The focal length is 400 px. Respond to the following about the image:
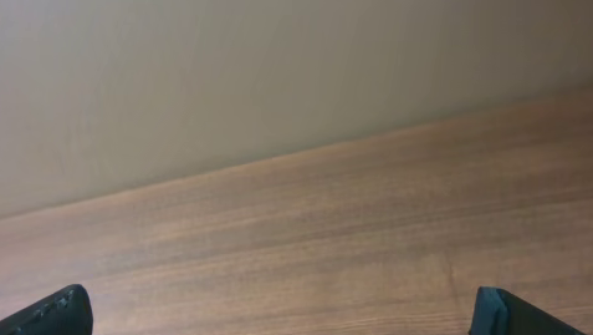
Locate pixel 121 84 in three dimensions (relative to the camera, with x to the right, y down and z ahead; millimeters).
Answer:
(-274, -130, 620)

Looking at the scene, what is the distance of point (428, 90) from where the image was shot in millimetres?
601

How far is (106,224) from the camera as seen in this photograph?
601 mm

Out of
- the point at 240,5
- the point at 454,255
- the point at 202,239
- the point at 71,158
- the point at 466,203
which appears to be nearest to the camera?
the point at 454,255

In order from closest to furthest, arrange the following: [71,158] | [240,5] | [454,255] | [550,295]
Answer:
[550,295] < [454,255] < [240,5] < [71,158]

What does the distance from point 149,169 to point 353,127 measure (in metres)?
0.354

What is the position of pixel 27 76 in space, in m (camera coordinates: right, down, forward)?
(-0.426, -0.144, 0.623)

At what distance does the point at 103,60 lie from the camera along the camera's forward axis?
604 mm

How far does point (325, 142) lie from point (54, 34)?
443 mm

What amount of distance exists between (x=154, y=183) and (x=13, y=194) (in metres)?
0.275

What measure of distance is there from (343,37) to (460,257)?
0.349m

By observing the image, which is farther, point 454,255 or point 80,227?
point 80,227

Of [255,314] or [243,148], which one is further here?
[243,148]

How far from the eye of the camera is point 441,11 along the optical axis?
1.798 feet

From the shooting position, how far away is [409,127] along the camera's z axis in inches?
23.80

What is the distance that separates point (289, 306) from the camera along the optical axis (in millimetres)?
355

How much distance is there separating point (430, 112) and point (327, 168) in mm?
189

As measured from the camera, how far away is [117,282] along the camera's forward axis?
46.1 cm

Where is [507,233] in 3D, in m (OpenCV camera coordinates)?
(0.187, 0.058, 0.361)

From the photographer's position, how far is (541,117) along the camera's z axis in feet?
1.719

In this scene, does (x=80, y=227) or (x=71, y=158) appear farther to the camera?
(x=71, y=158)

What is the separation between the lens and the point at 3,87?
63.4cm

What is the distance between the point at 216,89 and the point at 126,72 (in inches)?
5.60
